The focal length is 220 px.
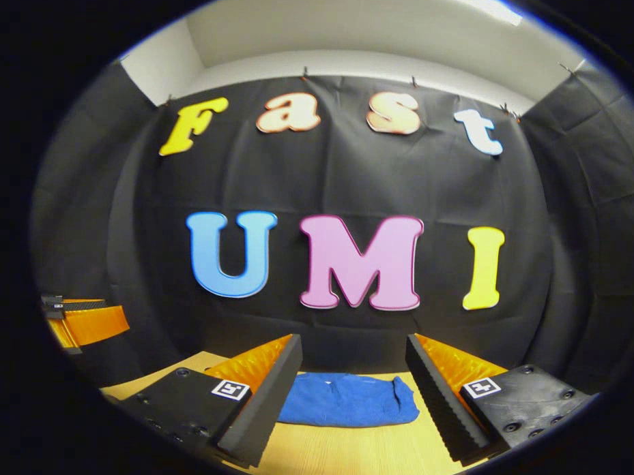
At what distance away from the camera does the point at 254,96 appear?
2.213 feet

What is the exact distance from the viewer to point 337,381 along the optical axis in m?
0.541

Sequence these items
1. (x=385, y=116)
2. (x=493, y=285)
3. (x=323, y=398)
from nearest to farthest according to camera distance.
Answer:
(x=323, y=398) → (x=493, y=285) → (x=385, y=116)

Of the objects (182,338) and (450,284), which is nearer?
(450,284)

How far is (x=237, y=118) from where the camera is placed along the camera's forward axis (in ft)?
2.187

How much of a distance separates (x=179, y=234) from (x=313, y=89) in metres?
0.776

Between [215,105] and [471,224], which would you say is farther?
[215,105]

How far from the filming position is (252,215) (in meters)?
0.631

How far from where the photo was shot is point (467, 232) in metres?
0.558

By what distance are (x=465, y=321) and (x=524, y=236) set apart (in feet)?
1.387

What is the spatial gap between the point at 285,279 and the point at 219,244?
24.4cm

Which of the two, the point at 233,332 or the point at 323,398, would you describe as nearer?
the point at 323,398

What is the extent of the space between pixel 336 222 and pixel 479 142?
0.665 metres

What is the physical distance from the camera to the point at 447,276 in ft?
1.829

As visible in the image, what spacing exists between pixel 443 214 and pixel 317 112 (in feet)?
1.883

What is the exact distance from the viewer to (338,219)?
606mm

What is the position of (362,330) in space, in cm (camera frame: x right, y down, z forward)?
(12.6, 31.5, 58.5)

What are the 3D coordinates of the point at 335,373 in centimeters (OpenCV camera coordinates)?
(4.2, 51.5, 59.3)

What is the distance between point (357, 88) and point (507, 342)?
1.295m

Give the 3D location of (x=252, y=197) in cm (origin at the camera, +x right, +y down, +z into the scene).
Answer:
(-19.9, -13.8, 63.7)

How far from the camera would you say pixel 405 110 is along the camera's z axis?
0.626 meters

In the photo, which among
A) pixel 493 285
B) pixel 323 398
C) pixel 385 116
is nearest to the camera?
pixel 323 398

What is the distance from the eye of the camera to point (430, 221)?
575mm
